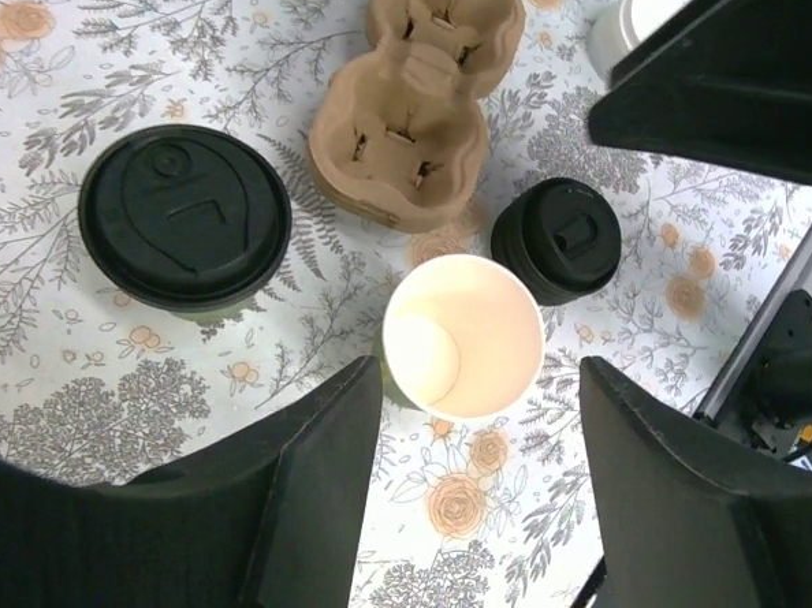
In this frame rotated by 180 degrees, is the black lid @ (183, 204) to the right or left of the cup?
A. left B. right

B

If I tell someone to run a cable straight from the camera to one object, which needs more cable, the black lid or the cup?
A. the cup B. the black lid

A

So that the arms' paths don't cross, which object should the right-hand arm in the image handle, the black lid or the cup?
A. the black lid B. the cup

B

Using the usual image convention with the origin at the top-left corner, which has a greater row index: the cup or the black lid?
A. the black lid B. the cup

B

